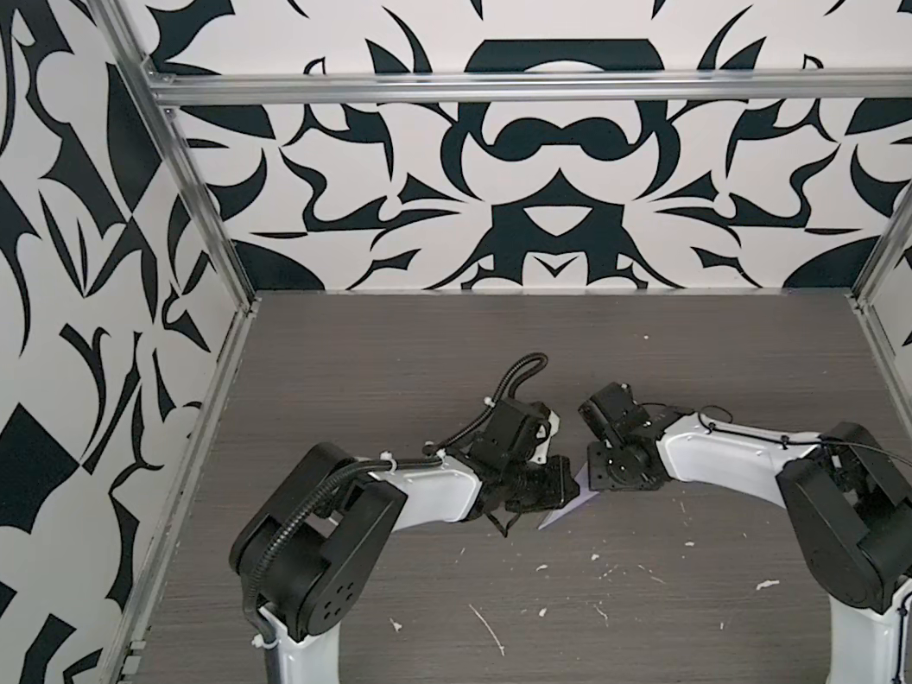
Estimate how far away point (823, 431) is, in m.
0.577
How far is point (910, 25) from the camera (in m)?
0.906
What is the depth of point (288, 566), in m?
0.495
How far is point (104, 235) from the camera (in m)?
0.881
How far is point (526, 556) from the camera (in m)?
0.919
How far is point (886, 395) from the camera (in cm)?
112.7
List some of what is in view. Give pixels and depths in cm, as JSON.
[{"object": "aluminium horizontal back bar", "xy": [167, 87], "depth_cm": 94.0}]
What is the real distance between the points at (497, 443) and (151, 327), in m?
0.604
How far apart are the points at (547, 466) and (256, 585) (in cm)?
43.8
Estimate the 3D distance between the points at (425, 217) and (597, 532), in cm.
61.4
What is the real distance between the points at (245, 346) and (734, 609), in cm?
93.1
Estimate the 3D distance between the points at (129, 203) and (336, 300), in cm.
40.7
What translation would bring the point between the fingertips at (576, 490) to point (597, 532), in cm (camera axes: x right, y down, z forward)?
2.9, 5.7, -1.6
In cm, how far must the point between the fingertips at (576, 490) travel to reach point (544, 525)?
6.9
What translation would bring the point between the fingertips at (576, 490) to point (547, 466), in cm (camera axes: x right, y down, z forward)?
-4.4, -4.8, -8.4
